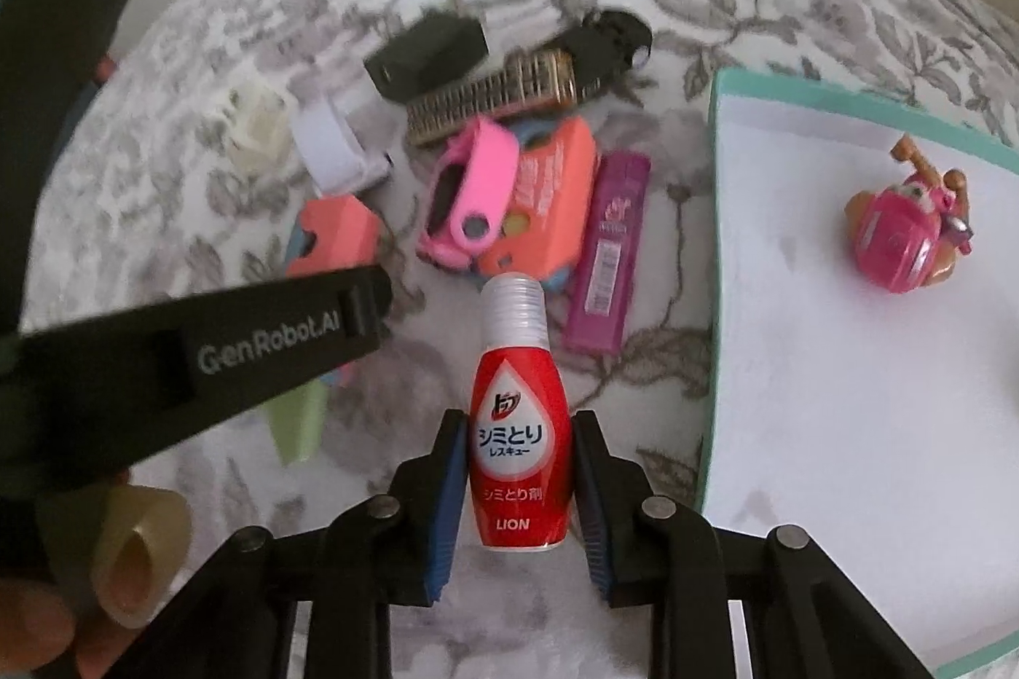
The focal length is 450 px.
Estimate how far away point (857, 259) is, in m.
0.128
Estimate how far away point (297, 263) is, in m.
0.154
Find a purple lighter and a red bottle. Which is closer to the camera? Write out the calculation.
Purple lighter: pixel (605, 269), depth ~ 15.1 cm
Red bottle: pixel (520, 434), depth ~ 10.5 cm
Comparison: 10.5 < 15.1
Answer: red bottle
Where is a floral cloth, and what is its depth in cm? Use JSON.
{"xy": [148, 214], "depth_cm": 24.7}
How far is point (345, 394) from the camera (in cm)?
16.8
